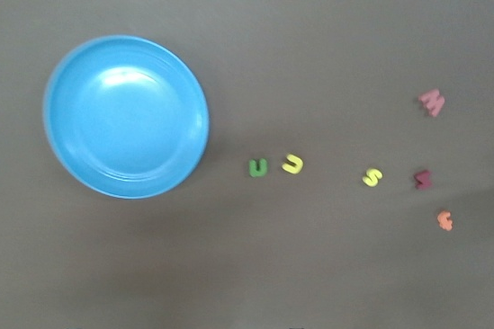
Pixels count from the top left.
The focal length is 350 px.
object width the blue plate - 200 millimeters
